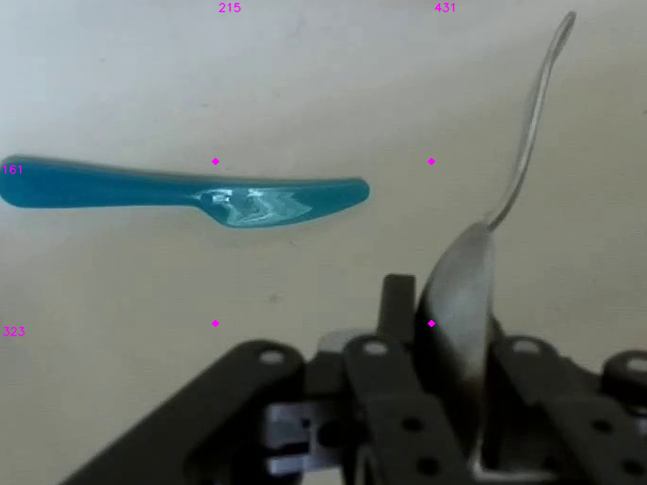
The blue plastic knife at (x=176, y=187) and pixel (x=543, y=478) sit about 25.6 cm from each other.
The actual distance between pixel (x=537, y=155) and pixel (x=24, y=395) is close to 27.6 cm.
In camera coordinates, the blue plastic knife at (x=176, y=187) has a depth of 32.5 cm.
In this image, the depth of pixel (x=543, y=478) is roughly 9.7 cm.
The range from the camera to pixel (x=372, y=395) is 10.8 cm.
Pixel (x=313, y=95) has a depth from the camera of 31.8 cm.
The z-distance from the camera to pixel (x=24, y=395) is 33.5 cm.
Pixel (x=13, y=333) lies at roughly 33.5 cm from the camera.
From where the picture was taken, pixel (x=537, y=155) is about 33.6 cm away.
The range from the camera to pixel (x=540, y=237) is 35.1 cm.
